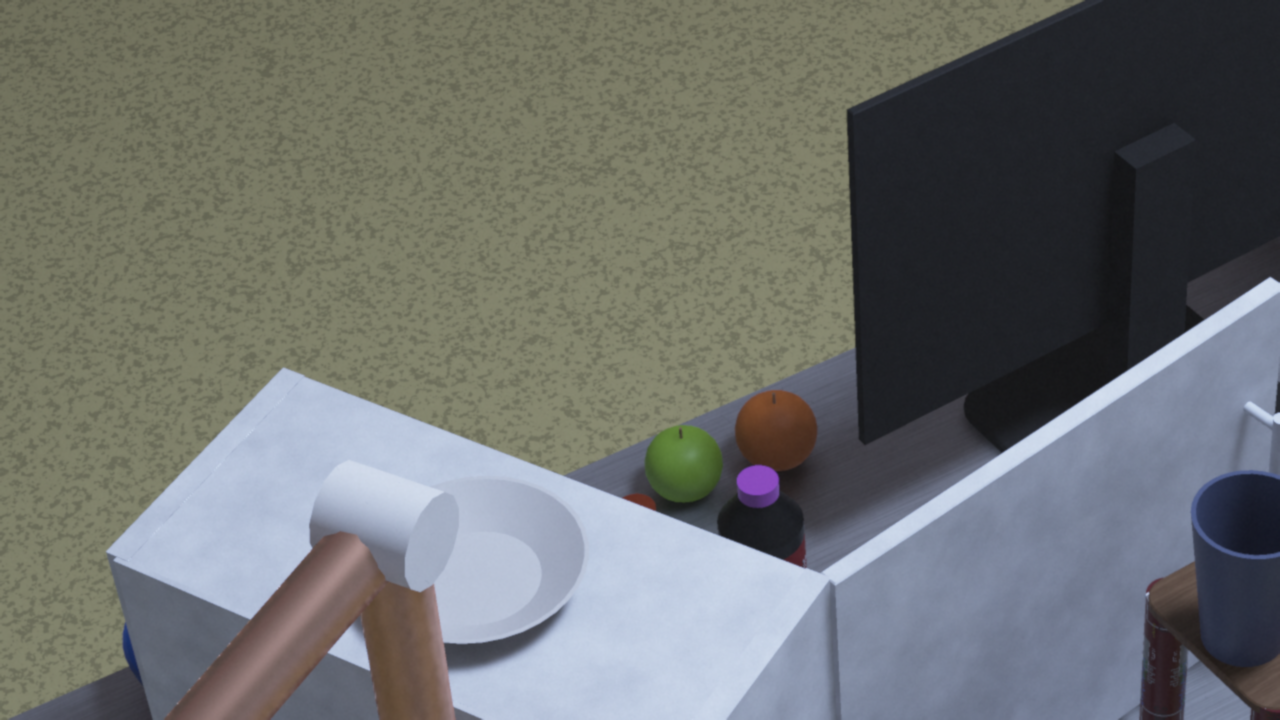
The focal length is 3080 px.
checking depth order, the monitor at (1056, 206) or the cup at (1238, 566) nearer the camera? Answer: The cup.
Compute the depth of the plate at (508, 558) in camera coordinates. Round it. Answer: Around 1.9 m.
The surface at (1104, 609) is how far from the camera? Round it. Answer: Around 2.1 m.
